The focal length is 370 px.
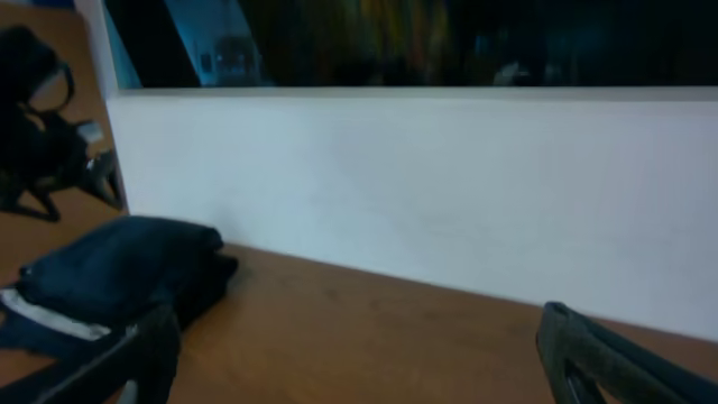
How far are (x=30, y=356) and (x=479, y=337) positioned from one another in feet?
2.262

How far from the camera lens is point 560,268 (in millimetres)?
614

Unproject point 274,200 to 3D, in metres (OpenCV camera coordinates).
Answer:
(-0.185, 0.000, 0.826)

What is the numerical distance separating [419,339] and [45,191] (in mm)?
536

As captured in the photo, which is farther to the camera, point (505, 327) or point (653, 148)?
point (505, 327)

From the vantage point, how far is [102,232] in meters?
0.680

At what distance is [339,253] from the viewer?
79.5 cm

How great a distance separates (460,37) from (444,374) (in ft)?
1.837

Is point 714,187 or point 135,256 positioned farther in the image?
point 135,256

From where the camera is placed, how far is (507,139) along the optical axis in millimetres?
592

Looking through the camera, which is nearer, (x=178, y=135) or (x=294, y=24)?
(x=294, y=24)

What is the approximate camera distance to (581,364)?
7.8 cm

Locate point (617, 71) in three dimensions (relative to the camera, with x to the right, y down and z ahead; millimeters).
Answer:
(418, -206, 574)

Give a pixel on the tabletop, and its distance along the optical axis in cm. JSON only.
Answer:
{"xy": [394, 326], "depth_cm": 60.5}

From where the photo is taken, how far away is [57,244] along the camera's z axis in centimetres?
91.3

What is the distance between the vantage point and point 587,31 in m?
0.580

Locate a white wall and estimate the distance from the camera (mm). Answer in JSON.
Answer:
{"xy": [426, 192], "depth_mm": 673}

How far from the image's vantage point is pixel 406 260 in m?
0.732

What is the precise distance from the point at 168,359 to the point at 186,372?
1.681 ft
